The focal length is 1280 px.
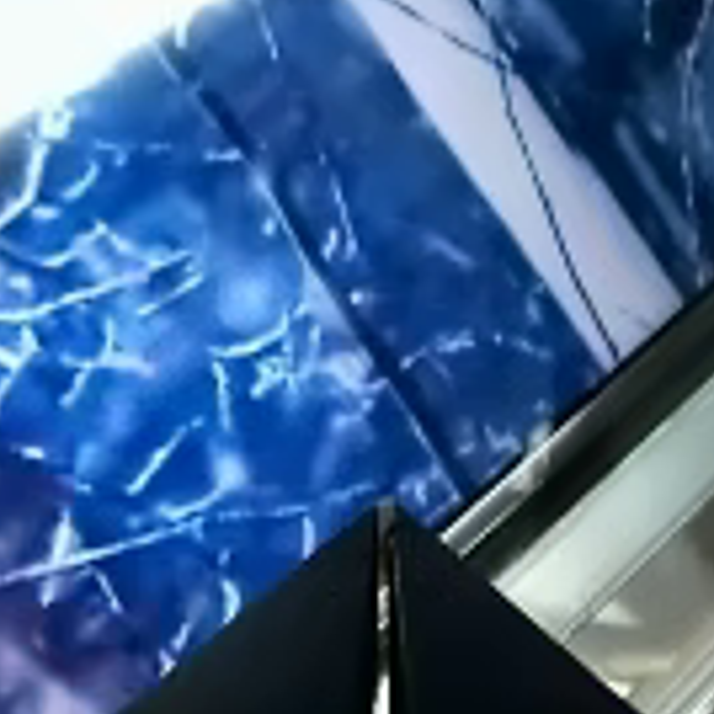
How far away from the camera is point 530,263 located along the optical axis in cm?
55.0

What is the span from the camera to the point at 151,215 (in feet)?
1.608

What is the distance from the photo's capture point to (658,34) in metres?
0.582

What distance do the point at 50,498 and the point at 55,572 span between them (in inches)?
1.08

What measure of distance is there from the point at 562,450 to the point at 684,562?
7.5 cm

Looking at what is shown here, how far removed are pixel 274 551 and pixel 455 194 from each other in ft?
0.547

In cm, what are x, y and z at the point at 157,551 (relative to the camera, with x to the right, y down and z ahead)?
(-7.5, 7.3, 48.3)

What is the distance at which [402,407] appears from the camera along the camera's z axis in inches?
20.62

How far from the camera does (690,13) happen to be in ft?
1.933

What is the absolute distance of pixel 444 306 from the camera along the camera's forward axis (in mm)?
534

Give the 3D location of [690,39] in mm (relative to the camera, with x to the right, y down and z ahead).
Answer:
(153, -146, 588)

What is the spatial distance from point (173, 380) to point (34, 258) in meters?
0.068

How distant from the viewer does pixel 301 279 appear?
51.1 cm

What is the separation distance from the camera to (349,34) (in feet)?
1.720

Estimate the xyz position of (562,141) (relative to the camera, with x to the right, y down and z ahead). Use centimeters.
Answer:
(9.0, -9.5, 56.0)

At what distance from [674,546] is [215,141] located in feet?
0.851

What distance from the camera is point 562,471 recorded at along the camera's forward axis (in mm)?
544

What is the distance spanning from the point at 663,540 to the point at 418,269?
0.157 meters
